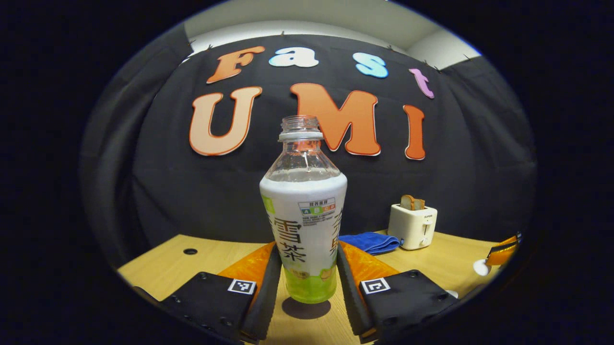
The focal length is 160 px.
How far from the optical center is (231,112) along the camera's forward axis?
1.547 ft

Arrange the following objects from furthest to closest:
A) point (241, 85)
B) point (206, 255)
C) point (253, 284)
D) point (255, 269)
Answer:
point (241, 85) > point (206, 255) > point (255, 269) > point (253, 284)

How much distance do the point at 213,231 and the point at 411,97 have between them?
45.20 inches

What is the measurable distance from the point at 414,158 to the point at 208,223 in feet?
2.891

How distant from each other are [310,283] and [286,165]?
113mm

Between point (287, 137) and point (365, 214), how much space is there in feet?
1.822

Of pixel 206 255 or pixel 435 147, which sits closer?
pixel 206 255

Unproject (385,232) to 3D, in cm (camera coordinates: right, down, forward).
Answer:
(34.2, 28.0, 55.8)

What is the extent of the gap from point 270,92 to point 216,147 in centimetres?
31.0

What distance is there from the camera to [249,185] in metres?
0.471

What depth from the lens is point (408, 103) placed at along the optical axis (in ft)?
1.832

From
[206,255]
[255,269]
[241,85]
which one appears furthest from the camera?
[241,85]

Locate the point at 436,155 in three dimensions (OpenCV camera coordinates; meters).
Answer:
(0.661, -0.114, 0.567)

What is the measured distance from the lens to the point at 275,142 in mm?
480

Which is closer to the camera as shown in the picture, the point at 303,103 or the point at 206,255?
the point at 206,255

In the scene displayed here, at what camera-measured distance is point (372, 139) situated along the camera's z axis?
1.717ft

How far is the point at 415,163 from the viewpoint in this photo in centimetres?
55.5

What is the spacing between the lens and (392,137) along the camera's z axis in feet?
1.797

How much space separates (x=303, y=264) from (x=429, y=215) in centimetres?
49.3

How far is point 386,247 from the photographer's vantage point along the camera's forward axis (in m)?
0.409

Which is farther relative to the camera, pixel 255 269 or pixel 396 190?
pixel 396 190

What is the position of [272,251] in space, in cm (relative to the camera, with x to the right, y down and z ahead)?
(-2.8, 7.1, 11.0)

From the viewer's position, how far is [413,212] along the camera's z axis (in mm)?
403
